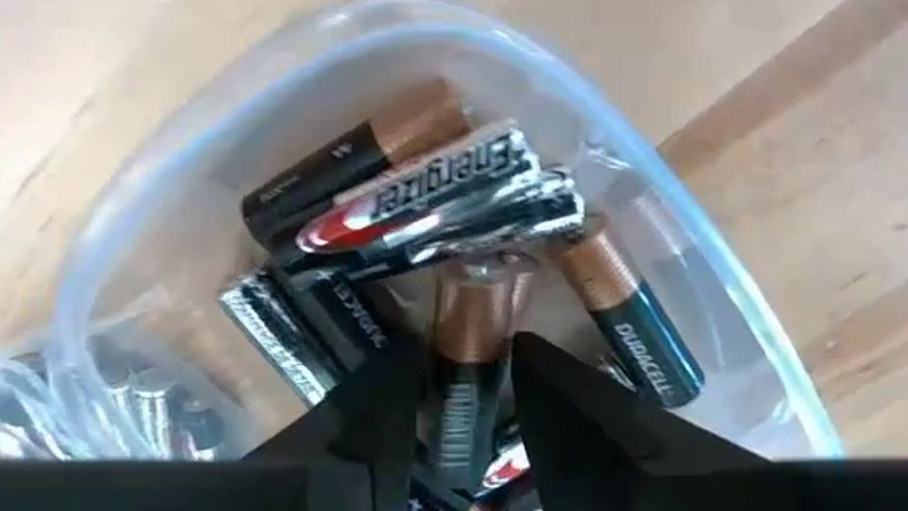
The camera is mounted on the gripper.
(1) If paper is unrolled rightward across the image from beyond both, which of the black-and-copper battery at column 473, row 325 or the copper-topped black cylindrical battery at column 612, row 289 vanishes under it second?
1) the black-and-copper battery
2) the copper-topped black cylindrical battery
Solution: 2
(2) If the copper-topped black cylindrical battery at column 612, row 289 were shoved straight toward the black-and-copper battery at column 473, row 325, which way would it slide in the camera's view, right or left?
1) right
2) left
Solution: 2
